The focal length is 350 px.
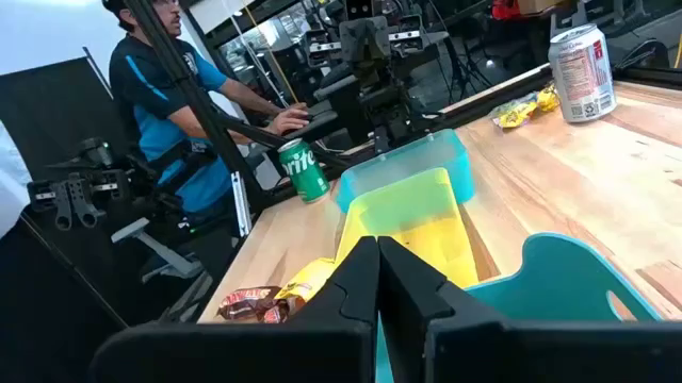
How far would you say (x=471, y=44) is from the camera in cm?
323.0

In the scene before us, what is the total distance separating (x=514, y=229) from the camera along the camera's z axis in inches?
14.54

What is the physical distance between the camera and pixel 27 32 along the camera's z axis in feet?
6.269

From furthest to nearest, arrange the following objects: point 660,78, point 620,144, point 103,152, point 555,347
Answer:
point 103,152 → point 660,78 → point 620,144 → point 555,347

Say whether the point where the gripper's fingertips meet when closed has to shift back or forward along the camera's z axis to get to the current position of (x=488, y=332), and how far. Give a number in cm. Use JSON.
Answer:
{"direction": "back", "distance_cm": 7.0}

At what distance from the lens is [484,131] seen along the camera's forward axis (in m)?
0.636

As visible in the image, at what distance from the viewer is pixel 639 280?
25.7cm

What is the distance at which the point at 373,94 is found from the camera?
0.678 meters

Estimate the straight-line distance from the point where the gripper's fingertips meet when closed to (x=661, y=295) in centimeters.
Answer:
25.4

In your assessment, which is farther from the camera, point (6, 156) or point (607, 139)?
point (6, 156)

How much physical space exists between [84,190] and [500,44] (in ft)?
10.769

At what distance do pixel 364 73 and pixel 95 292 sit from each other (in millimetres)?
1889

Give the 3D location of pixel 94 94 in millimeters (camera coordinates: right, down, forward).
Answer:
(-1584, -613, 2137)

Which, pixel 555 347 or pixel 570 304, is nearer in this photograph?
pixel 555 347

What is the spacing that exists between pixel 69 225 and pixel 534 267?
0.726 m

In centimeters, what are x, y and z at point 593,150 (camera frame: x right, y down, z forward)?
(30.8, -5.2, 43.0)

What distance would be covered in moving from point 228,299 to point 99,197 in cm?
37.3

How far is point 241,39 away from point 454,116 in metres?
3.291

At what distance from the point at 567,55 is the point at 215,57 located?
3.653m

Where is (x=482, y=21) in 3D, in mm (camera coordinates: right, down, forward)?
(1134, -1437, 2892)

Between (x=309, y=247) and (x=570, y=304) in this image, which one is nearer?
(x=570, y=304)

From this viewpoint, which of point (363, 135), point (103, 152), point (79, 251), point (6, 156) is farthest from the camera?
point (79, 251)

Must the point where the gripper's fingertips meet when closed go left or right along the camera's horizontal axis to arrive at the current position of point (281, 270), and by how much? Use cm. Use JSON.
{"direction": "left", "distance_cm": 10.9}

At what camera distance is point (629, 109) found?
476mm

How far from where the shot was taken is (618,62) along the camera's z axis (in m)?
0.570

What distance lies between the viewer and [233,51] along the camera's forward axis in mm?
3481

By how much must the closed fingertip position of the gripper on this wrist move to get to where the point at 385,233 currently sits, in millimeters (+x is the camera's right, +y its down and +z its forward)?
(39, 36, 345)
